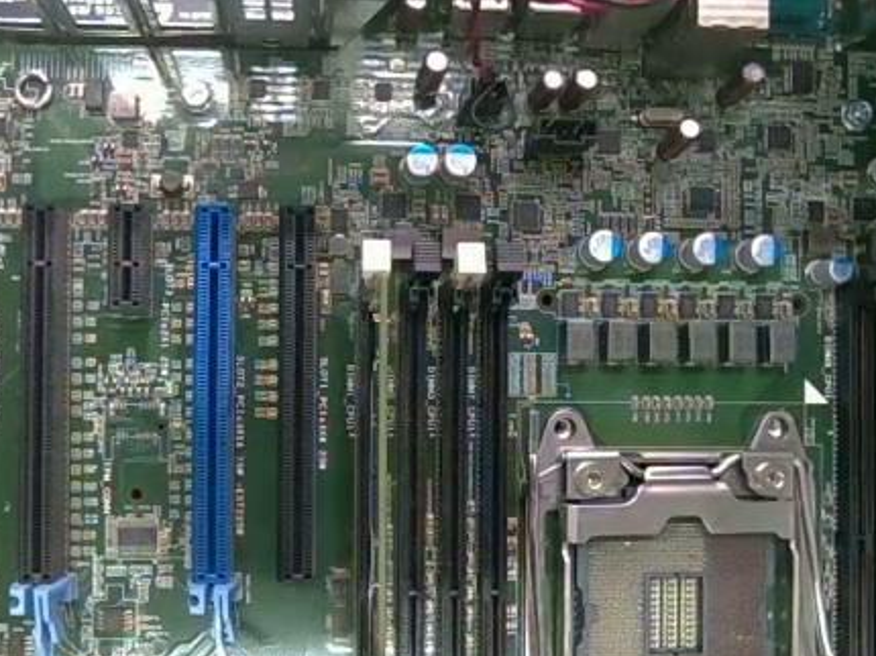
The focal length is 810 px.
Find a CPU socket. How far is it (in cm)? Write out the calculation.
Pixel: (677, 640)
Endpoints: (521, 607), (825, 613)
Size in the image = sqrt((825 - 521)^2 + (613 - 607)^2) = 304 px
True size: about 7.8 cm
Distance = focal length * true size / size in the image = 810 * 7.8 / 304 = 20.8 cm
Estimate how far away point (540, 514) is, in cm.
20.1
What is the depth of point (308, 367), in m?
0.198
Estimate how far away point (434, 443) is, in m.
0.200
